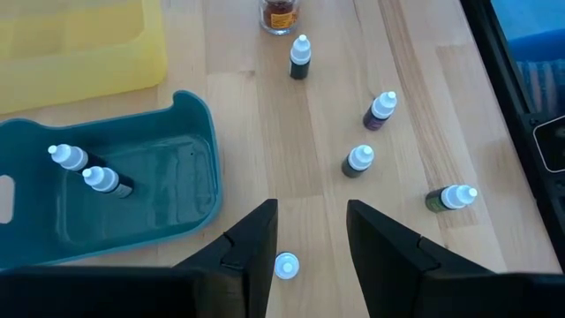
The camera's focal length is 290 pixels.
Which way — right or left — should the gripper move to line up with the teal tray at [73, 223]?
left
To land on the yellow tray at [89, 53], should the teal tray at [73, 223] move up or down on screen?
up
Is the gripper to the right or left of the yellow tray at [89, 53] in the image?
right
